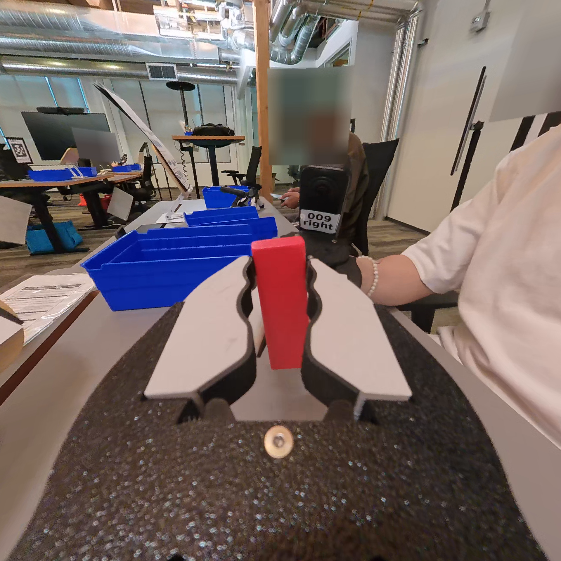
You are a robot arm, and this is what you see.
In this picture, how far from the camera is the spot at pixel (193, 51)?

445.5 cm.

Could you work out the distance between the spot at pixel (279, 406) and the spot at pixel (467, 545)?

26.2 cm.

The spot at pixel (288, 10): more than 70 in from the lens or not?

Yes.

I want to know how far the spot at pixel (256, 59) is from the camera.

317.5 cm.

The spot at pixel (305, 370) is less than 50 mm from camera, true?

No.

